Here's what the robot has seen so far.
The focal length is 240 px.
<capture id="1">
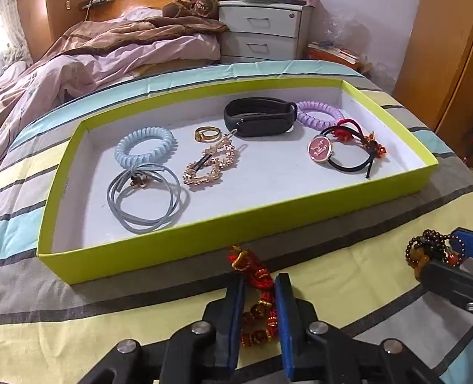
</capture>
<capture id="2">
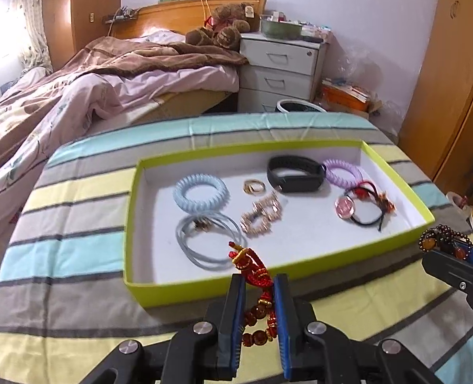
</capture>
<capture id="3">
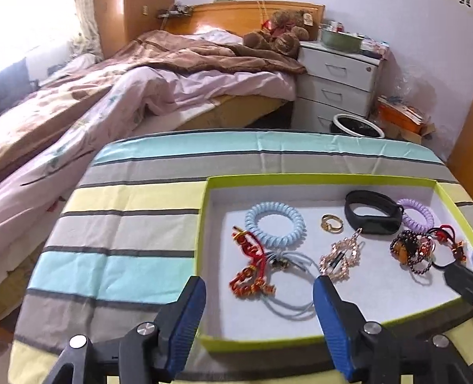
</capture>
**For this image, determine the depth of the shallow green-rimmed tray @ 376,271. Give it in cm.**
18.0 centimeters

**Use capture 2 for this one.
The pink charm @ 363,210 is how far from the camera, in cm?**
23.6 centimeters

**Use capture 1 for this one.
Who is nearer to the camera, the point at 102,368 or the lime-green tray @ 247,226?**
the point at 102,368

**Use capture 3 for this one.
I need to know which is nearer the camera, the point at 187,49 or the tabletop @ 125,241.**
the tabletop @ 125,241

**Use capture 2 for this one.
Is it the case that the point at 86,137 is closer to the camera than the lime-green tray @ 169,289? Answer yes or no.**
no

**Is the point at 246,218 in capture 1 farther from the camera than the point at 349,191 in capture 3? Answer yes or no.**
no

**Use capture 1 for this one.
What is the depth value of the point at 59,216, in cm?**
13.3 centimeters

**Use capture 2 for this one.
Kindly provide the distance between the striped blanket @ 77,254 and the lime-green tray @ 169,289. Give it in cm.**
11.8 centimeters

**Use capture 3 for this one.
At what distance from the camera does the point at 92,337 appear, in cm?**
13.9 centimeters

